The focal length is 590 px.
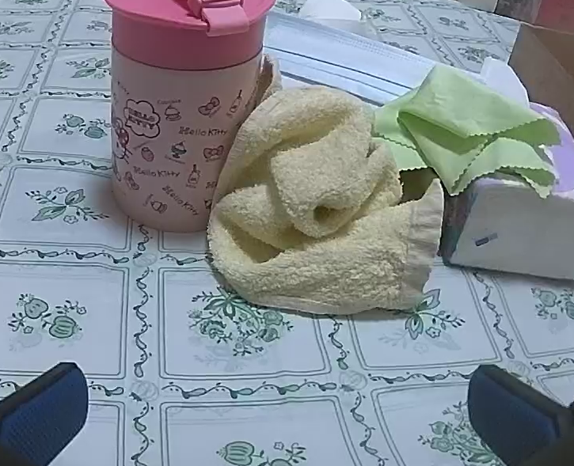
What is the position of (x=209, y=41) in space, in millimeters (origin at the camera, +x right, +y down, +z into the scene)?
(-37, -92, 272)

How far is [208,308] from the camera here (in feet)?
1.014

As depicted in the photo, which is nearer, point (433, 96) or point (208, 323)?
point (208, 323)

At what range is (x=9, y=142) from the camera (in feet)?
1.244

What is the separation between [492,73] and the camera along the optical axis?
398mm

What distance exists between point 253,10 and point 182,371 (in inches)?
7.12

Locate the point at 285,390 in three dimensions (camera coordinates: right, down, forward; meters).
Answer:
(-0.001, 0.075, 0.276)

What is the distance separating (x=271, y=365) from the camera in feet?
0.941

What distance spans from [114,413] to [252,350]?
7.7cm

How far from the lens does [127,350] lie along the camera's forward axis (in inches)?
10.96

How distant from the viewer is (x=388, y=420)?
26.8cm

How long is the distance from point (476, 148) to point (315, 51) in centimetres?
14.2

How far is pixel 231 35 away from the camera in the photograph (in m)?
0.276

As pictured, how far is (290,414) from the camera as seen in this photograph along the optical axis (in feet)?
0.873

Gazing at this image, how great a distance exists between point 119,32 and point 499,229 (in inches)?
9.46

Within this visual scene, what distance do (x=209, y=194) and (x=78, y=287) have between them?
0.092 m

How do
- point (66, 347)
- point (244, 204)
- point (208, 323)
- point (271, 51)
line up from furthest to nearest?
point (271, 51) → point (244, 204) → point (208, 323) → point (66, 347)

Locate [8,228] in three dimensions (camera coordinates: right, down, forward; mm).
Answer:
(-164, -3, 322)

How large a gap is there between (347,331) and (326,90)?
5.15 inches

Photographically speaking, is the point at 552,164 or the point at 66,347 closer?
the point at 66,347

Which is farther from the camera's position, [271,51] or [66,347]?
[271,51]

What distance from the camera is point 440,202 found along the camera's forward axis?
31.1 centimetres

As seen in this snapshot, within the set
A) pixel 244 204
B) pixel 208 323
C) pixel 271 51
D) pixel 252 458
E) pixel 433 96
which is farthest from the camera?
pixel 271 51
